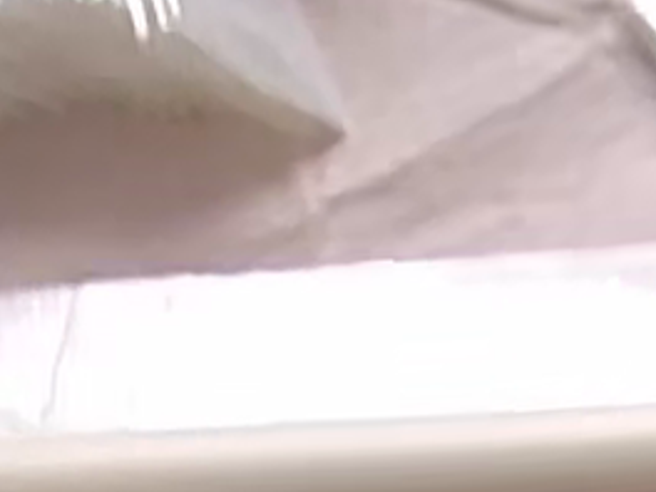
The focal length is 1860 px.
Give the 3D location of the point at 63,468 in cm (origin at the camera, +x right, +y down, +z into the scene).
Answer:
(-5.3, 4.5, 38.7)

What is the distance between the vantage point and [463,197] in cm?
47.2

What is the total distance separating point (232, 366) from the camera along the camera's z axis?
1.427 feet

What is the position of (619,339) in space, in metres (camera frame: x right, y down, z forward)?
(0.070, 0.022, 0.443)

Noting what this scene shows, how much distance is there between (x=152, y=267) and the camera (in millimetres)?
453

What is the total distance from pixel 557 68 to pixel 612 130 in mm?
27

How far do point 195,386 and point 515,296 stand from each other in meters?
0.080

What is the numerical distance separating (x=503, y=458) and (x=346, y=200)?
98mm

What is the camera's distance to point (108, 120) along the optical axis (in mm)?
496

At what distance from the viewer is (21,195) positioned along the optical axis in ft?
1.567

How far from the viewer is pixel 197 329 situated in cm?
44.1

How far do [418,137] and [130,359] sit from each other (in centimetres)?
10.1

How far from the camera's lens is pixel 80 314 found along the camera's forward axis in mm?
444

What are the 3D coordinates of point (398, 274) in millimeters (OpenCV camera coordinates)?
(17, 7, 455)

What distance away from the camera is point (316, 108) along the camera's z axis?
48.8 centimetres

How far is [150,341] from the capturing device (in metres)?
0.438
